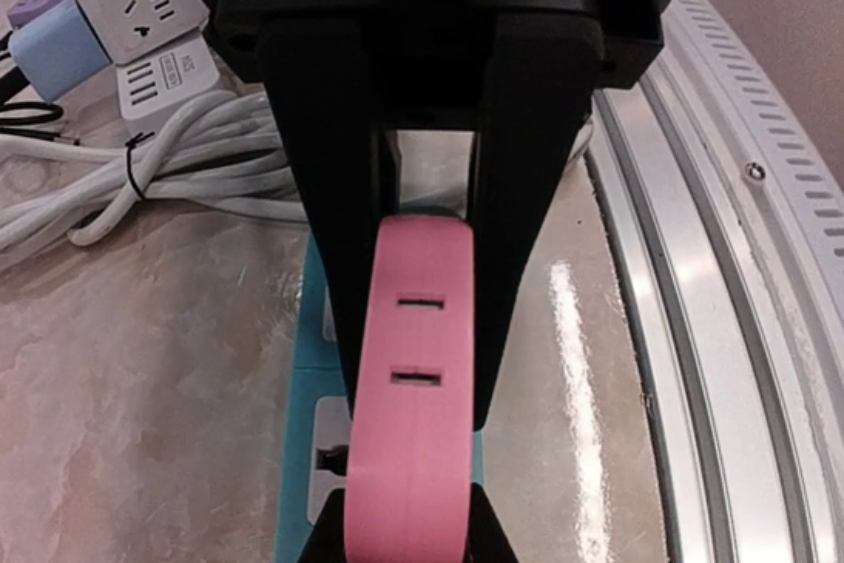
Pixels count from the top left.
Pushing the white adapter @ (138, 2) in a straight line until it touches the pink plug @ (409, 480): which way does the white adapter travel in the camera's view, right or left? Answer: right
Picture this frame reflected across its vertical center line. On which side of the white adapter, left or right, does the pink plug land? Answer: left
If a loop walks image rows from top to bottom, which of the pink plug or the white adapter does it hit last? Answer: the pink plug
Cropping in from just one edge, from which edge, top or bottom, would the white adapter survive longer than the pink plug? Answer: bottom
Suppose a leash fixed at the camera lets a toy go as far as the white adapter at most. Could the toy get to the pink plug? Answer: yes
